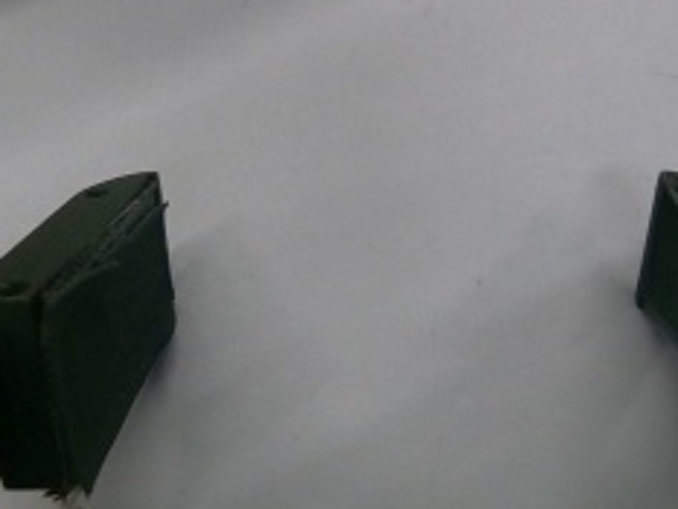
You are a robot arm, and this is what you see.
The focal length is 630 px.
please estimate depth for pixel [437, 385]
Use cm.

About 9.5cm.

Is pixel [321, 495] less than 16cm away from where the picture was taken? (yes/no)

Yes.

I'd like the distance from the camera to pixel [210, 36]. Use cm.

About 12.3cm.

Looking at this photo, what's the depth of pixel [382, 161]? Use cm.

About 11.1cm.

